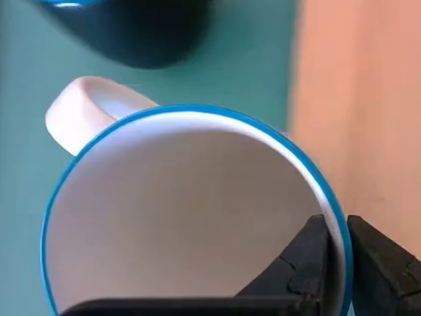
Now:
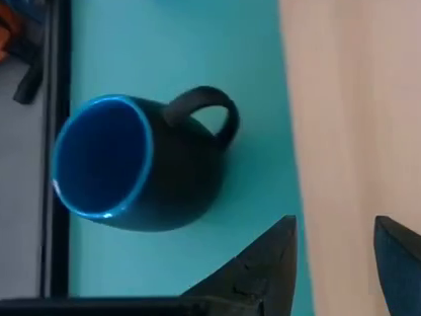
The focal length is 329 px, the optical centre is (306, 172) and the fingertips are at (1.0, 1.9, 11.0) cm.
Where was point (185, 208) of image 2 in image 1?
[163, 45]
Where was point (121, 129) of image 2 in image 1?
out of view
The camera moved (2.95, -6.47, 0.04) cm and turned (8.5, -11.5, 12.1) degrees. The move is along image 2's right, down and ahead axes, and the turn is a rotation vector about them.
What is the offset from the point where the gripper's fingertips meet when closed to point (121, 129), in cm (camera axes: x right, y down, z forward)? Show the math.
Match in image 1: out of view, so can't triangulate
Depth ≈ 24.4 cm
Right of the camera = (x - centre x) × depth / focal length = (121 - 306) × 24.4 / 329 = -13.7 cm
Down from the camera = (y - centre y) × depth / focal length = (129 - 172) × 24.4 / 329 = -3.2 cm
From the fingertips = (right, down, depth) - fingertips = (-13.7, -3.2, 24.4) - (1.0, 1.9, 11.0) = (-14.7, -5.1, 13.4) cm
If I closed now, would that point be between the fingertips? no
